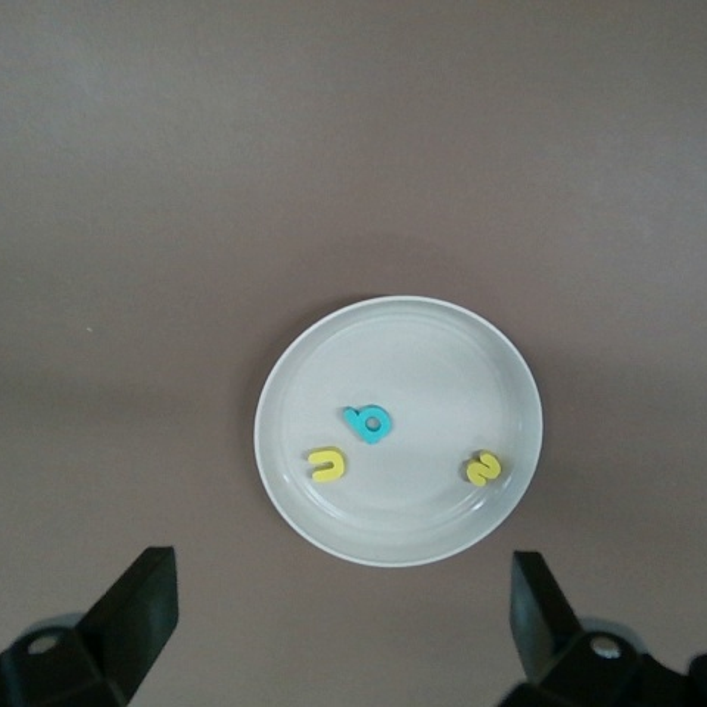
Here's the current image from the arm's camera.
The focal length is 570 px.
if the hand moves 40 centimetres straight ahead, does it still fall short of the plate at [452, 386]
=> nope
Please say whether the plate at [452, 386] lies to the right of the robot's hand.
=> yep
